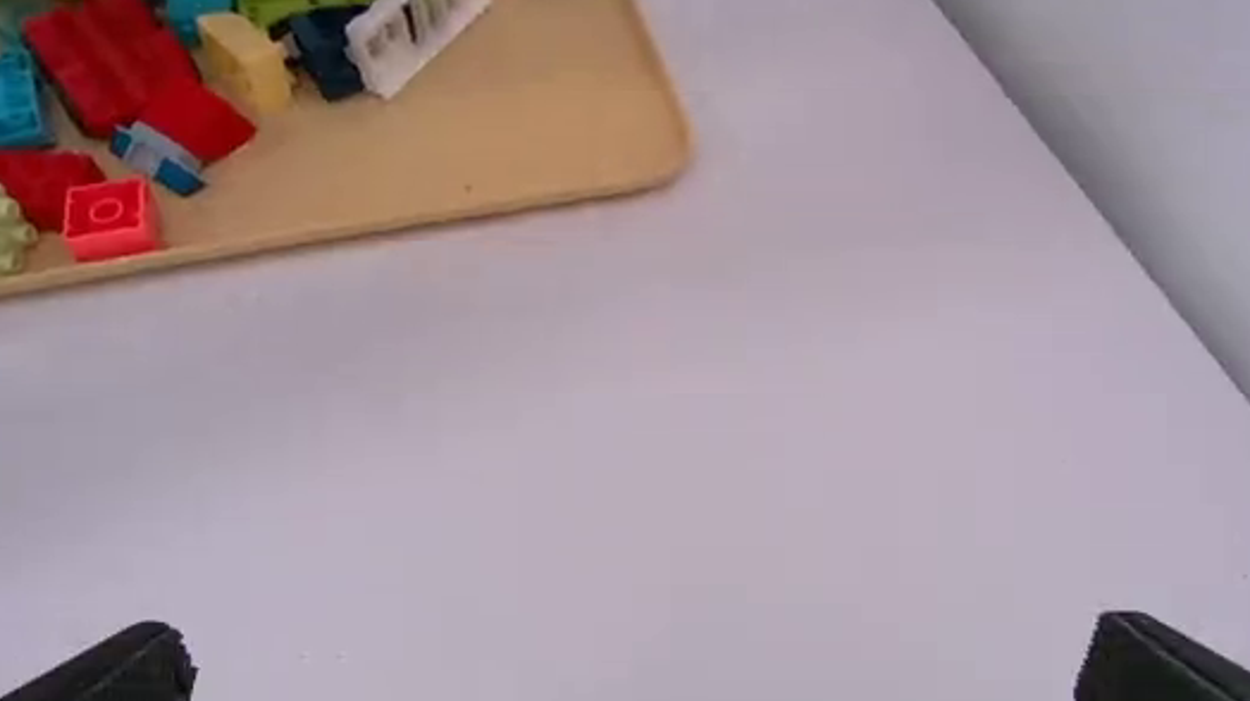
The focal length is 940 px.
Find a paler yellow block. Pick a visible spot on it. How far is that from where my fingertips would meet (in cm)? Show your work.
Where the fingertips would meet: pixel (641, 671), depth ≈ 9.5 cm
Paler yellow block: pixel (242, 56), depth ≈ 44.5 cm
Ahead = object depth - fingertip depth = 44.5 - 9.5 = 35.0 cm
Right of the fingertips ≈ -18.9 cm
Down from the fingertips ≈ -16.5 cm
Total distance = √(ahead² + right² + down²) = √(35.0² + (-18.9)² + (-16.5)²) = 43.1 cm
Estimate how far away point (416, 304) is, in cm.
40.6
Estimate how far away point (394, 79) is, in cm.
47.9
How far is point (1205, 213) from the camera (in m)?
0.428
